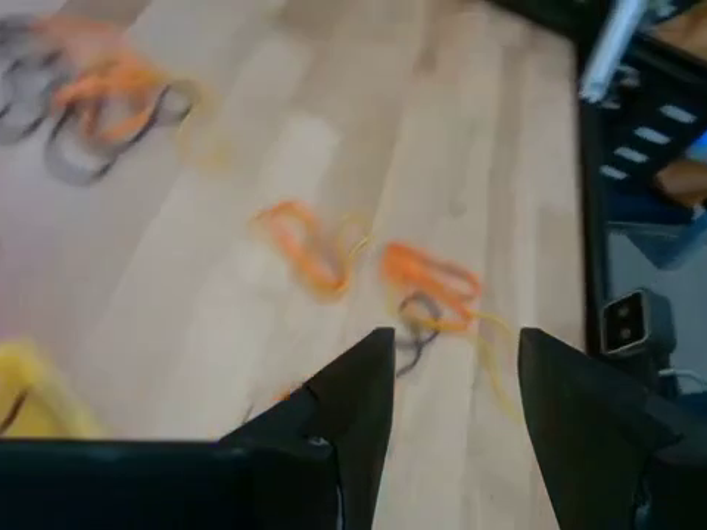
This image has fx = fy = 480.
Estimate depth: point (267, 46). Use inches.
17.2
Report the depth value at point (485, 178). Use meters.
0.424
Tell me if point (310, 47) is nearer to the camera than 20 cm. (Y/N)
N
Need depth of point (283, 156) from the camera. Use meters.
0.378
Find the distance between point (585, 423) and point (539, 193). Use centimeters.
40.9
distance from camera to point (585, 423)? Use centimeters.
6.3
